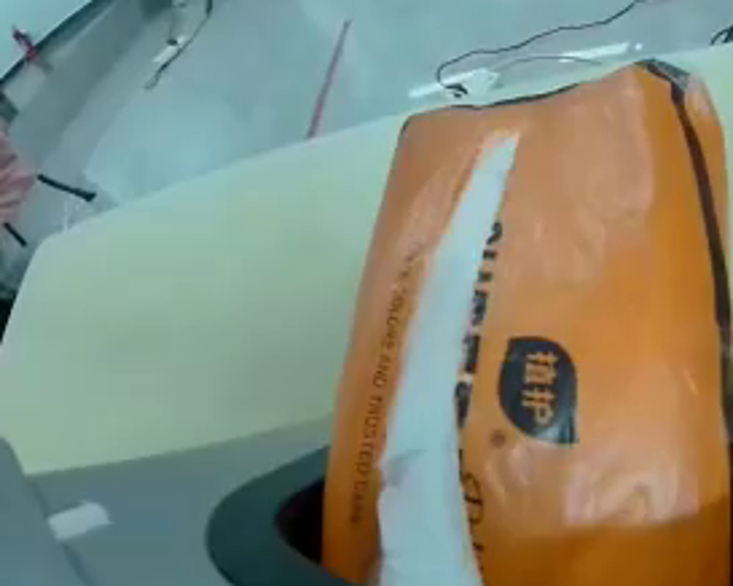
<question>Determine whether the point at 393,111 is positioned farther from the camera than the point at 296,377. (Y/N)</question>
<answer>Y.</answer>
<question>Need the camera-distance difference: the point at 312,108 minus the point at 194,240.</question>
<answer>0.835m.</answer>
<question>Find the depth of the point at 299,262.</question>
<answer>0.330m.</answer>
<question>In this picture, how far from the camera is the point at 326,229?</question>
<answer>0.331m.</answer>
<question>Give me the depth of the point at 342,124.</question>
<answer>1.128m.</answer>
<question>How long would a straight line from the point at 326,229 to the point at 299,262 be?</question>
<answer>0.031m.</answer>
<question>Find the distance between the point at 393,111 and the point at 296,377.</question>
<answer>0.940m.</answer>
